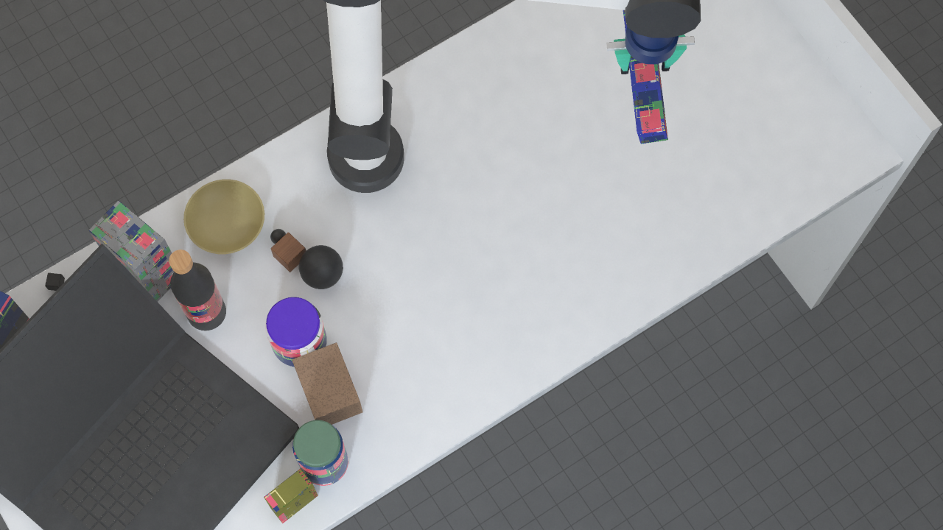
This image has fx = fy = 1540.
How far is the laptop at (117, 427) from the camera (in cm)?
220.5
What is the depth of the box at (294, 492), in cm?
211.8
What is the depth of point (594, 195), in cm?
240.1
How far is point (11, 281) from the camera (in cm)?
311.4
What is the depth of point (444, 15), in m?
3.324
